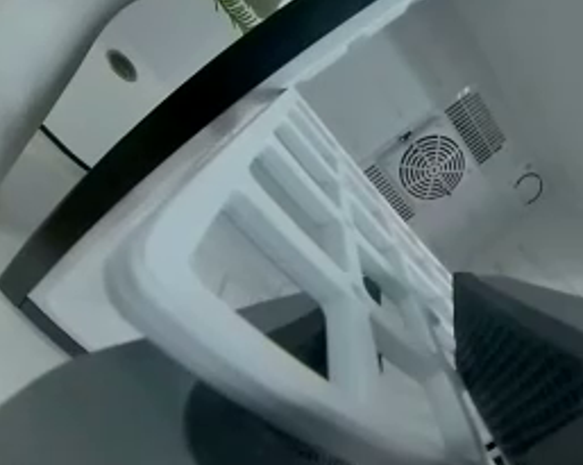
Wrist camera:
### Along the viewing direction, how far away is the spot at pixel [563, 205]?
about 36.6 cm

### How far do you reckon the spot at pixel [457, 207] is from the spot at pixel [218, 125]?
about 33.7 cm

### Is the spot at pixel [345, 96] nearer to the point the photo was taken from than the spot at pixel [218, 125]? (yes/no)
no

### Report the point-to-point distance between the spot at pixel [121, 203] and the spot at pixel [345, 96].
about 24.5 cm

